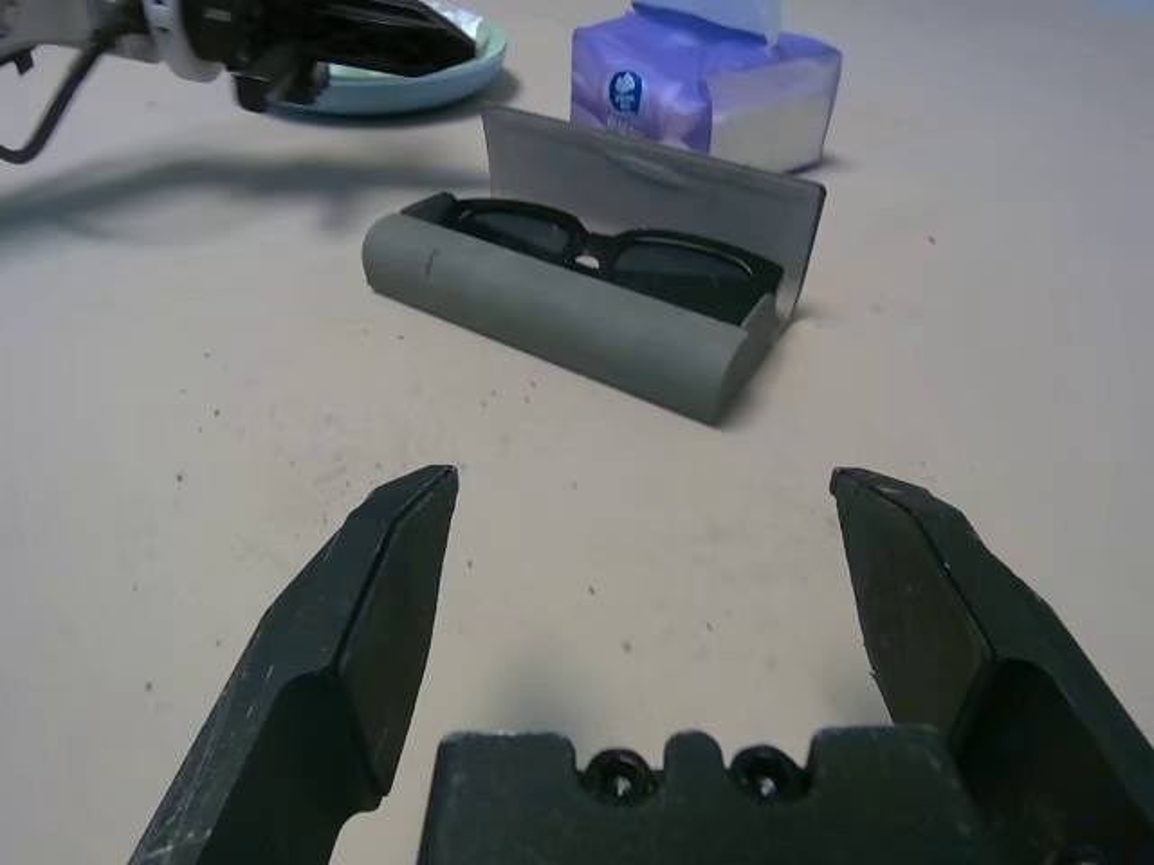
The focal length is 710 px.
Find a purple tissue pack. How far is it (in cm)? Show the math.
Pixel: (662, 76)
Opposite edges: (573, 55), (830, 112)
Span in pixels = sqrt((830 - 573)^2 + (112 - 55)^2) = 263 px
Real span: about 14.6 cm
Distance = focal length * real span / span in pixels = 710 * 14.6 / 263 = 39.4 cm
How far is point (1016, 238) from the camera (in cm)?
35.0
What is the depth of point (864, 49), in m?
0.658
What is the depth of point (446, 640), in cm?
16.2
